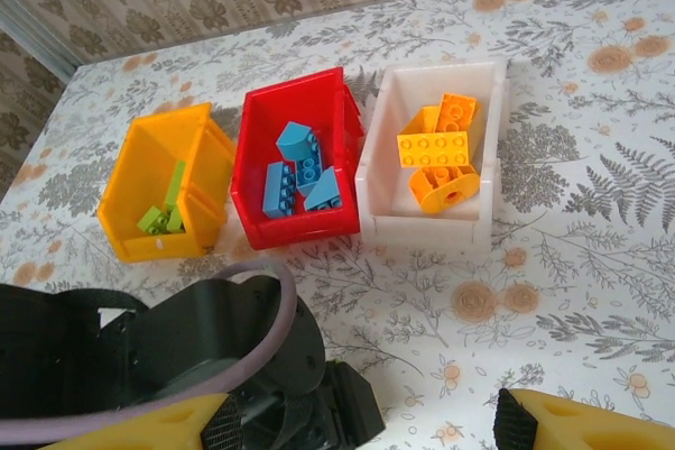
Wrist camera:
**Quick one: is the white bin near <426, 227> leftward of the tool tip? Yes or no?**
no

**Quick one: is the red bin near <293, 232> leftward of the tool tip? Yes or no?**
yes

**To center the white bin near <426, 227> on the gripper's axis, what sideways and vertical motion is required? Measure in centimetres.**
5.9 cm to the right, then 8.0 cm down

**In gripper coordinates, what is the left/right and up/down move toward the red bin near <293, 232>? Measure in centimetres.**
6.8 cm to the left, then 10.5 cm down

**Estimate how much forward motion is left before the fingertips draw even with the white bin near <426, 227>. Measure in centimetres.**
29.4 cm

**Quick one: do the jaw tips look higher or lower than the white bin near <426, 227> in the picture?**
lower

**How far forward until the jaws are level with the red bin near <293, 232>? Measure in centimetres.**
33.9 cm

